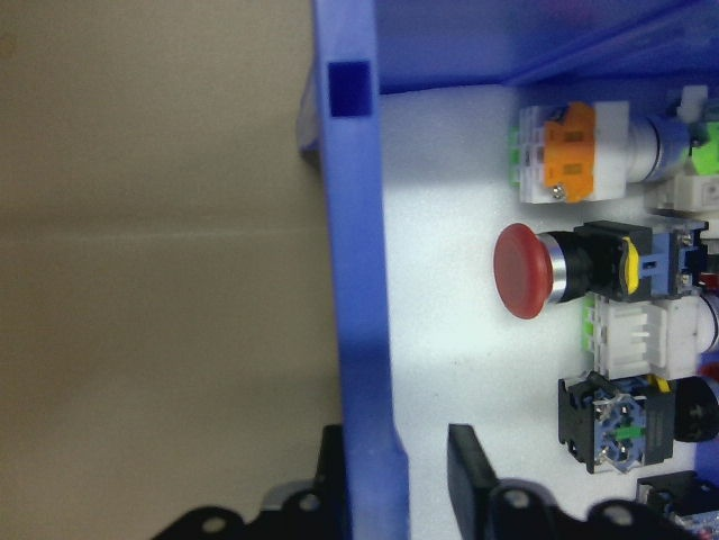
Q: Give me the depth of pixel <14, 64>. Report lengths in millimeters. Leave out the unit.
A: 211
Q: 180 millimeters — is pixel <155, 318> closer than that to the camera? True or false?
A: false
Q: What's the distance between the red push button located at <528, 271> and pixel <14, 64> (millimeters)? Leave out the unit.
A: 223
Q: Say which is more distant from the camera: pixel <166, 226> or the red push button located at <528, 271>.
A: pixel <166, 226>
Q: Any idea how far pixel <390, 312> is from pixel <531, 306> (millimeters)? Leave out the unit.
A: 59
Q: Check whether the distance from the camera to pixel <473, 84> is below 500 millimeters. True or false?
A: true
